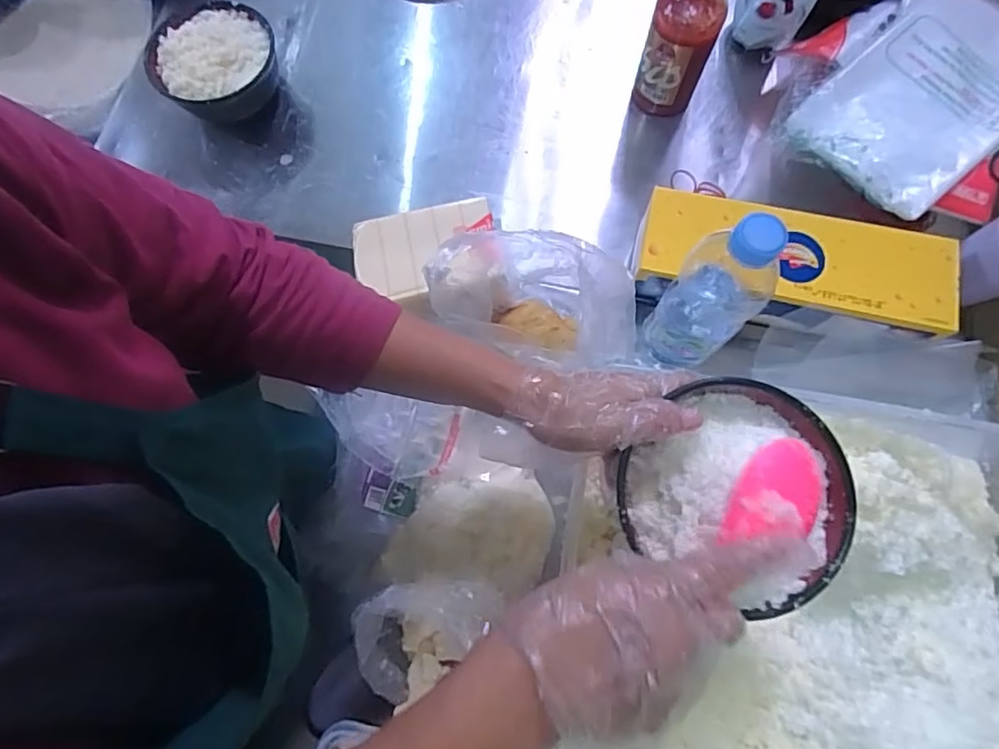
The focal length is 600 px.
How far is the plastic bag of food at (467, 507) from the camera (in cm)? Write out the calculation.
Edge pixels: (336, 494), (581, 494)
True span: about 20.5 cm
Apparent span = 581 - 336 = 245 px
Distance from the camera = focal length * true span / apparent span = 600 * 20.5 / 245 = 50.2 cm
